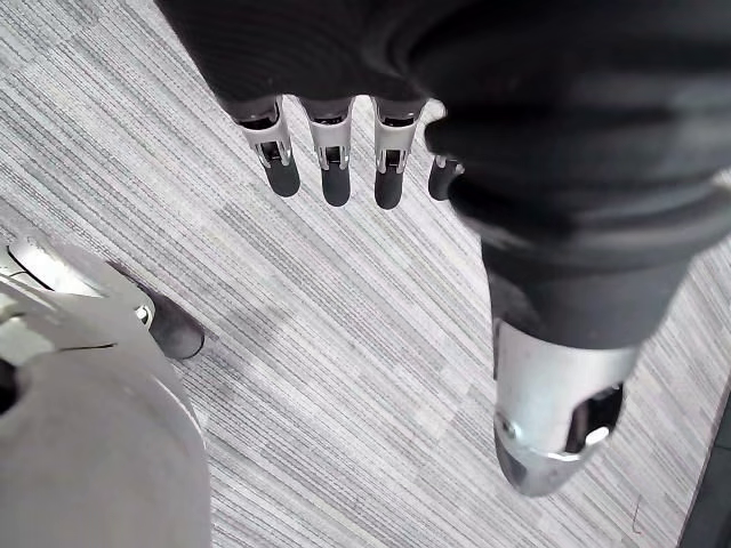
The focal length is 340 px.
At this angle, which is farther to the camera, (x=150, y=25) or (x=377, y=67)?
(x=150, y=25)

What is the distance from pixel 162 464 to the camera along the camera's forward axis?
16.0 centimetres

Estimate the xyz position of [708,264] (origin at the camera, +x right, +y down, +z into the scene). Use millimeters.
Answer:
(1083, -65, 1122)

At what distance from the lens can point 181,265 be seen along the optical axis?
0.557 meters

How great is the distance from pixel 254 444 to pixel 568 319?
2.081ft

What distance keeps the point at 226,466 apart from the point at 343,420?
0.205 metres

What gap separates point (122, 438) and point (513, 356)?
0.164 metres

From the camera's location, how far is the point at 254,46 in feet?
0.244

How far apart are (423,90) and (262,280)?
0.573 metres

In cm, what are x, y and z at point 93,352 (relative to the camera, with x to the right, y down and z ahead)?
(-15.4, 3.7, 18.9)

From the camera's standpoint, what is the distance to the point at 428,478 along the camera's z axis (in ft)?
2.339

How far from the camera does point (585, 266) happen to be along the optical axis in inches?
2.40

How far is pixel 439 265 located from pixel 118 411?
635 mm

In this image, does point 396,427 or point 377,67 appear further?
point 396,427

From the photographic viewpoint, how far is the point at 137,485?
0.141 m

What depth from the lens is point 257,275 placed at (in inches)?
23.62

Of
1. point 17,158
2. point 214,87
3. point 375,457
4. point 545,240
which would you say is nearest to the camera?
point 545,240

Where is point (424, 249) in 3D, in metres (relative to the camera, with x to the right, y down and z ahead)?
(0.102, -0.073, 0.721)

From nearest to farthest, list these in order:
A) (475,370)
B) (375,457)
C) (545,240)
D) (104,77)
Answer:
(545,240) → (104,77) → (375,457) → (475,370)

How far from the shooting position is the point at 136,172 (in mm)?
539

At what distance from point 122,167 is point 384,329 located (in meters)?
0.510

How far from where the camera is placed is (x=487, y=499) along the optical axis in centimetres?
77.1

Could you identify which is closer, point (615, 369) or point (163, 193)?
point (615, 369)
